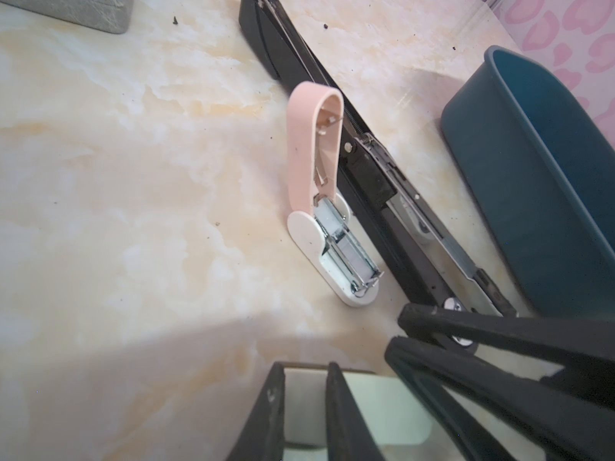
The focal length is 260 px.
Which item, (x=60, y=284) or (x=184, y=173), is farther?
(x=184, y=173)

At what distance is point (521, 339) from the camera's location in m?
0.09

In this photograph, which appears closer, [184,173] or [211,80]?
[184,173]

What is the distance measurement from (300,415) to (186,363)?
5.4cm

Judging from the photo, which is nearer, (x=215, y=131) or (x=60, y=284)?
(x=60, y=284)

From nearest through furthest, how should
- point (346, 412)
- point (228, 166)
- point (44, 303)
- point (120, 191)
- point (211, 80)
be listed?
point (346, 412) < point (44, 303) < point (120, 191) < point (228, 166) < point (211, 80)

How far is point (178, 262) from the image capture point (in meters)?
0.12

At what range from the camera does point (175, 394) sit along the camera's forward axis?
0.10m

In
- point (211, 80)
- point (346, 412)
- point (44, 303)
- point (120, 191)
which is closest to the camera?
point (346, 412)

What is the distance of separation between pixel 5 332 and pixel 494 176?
0.31 metres

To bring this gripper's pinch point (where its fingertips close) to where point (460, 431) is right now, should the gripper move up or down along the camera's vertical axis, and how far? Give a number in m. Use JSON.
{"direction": "down", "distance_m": 0.019}

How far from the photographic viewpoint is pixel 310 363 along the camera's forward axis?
0.426 ft

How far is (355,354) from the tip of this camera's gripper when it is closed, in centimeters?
5.7

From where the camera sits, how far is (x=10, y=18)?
0.13m

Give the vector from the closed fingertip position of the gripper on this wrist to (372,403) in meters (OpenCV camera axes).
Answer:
(0.028, 0.012, 0.007)

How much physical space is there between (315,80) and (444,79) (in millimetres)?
246

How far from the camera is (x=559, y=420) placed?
7.0 cm

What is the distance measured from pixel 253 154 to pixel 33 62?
0.388 feet

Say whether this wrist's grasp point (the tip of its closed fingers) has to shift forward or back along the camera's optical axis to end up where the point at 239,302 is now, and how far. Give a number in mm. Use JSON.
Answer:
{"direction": "forward", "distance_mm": 33}

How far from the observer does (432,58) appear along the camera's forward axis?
1.126ft

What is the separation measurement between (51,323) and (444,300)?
198 millimetres

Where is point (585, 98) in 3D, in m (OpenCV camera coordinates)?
(0.554, -0.245, 0.522)

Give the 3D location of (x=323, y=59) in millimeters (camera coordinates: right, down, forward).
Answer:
(15, -149, 239)

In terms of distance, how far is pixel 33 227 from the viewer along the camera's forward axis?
10.5 centimetres

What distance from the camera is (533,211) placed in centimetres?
20.0

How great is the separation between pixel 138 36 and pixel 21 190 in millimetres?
116

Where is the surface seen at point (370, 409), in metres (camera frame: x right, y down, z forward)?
(0.024, 0.064, 0.100)
